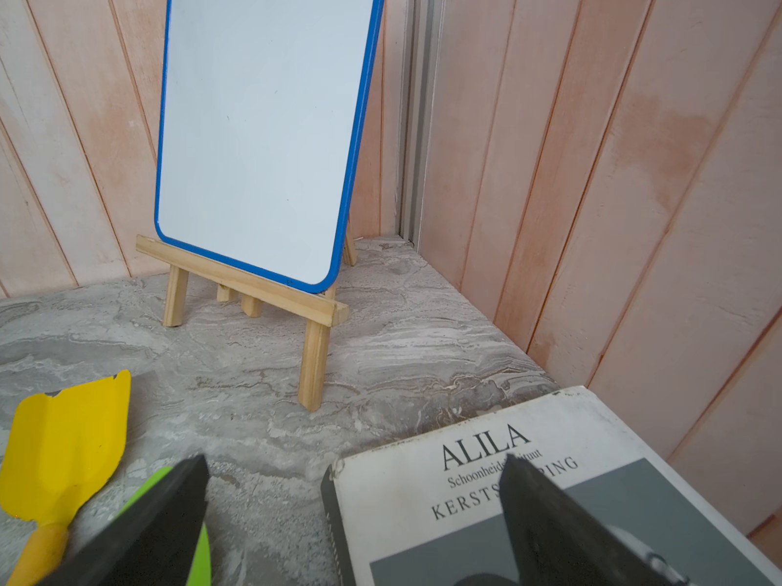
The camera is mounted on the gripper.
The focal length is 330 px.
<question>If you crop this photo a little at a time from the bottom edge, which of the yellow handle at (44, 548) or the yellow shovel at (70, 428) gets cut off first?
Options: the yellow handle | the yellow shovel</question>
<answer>the yellow handle</answer>
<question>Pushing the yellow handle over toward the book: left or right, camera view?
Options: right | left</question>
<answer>right</answer>
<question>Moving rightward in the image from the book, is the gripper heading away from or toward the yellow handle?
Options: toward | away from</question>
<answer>away from</answer>
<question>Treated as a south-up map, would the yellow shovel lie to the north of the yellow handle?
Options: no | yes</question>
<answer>no</answer>
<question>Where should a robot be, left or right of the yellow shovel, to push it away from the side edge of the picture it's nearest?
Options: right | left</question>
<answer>left</answer>
